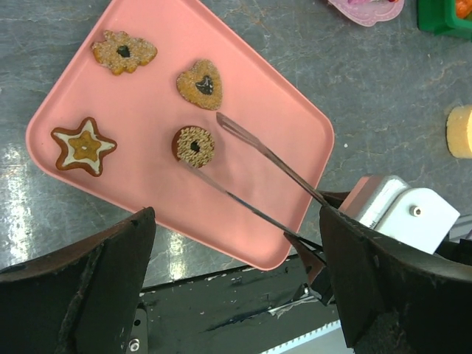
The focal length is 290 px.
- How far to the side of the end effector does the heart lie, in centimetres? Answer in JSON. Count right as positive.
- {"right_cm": -3.9}
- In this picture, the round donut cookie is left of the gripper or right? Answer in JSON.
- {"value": "left"}
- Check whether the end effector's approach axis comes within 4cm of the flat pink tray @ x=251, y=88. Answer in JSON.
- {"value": false}
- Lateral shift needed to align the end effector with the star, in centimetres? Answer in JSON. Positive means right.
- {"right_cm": -13.2}
